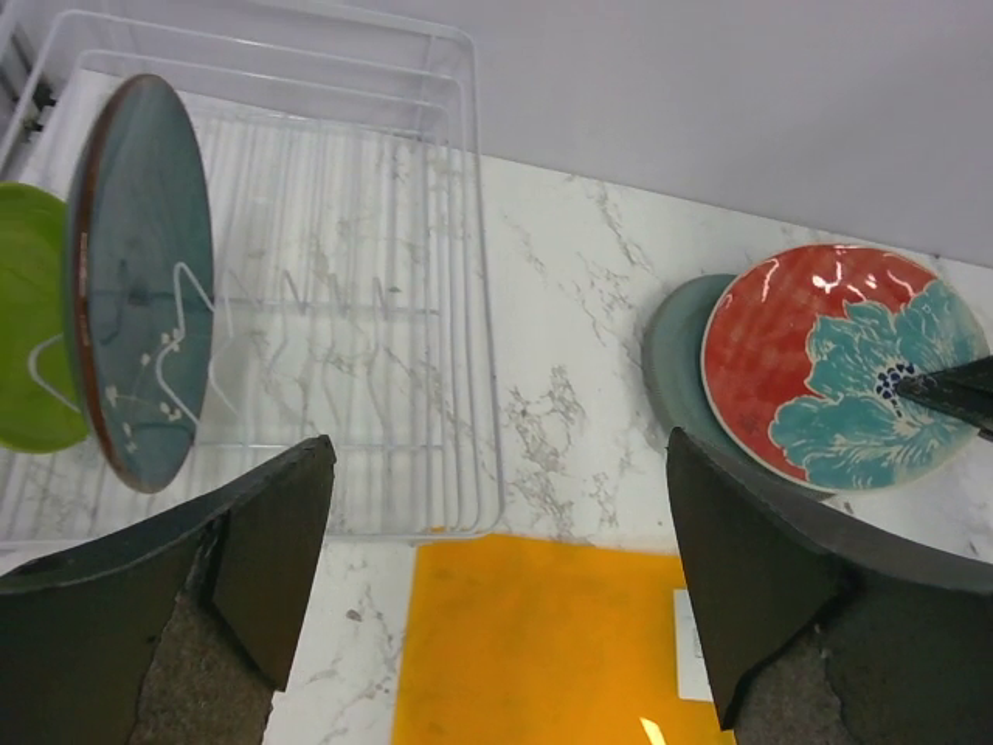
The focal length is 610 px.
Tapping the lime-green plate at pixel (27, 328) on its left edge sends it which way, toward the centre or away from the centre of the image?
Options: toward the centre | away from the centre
toward the centre
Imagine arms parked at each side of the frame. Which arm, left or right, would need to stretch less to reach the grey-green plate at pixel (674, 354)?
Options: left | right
right
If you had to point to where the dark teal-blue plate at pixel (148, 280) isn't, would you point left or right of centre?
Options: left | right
right
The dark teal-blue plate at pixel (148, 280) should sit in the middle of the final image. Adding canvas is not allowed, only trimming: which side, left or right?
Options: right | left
right
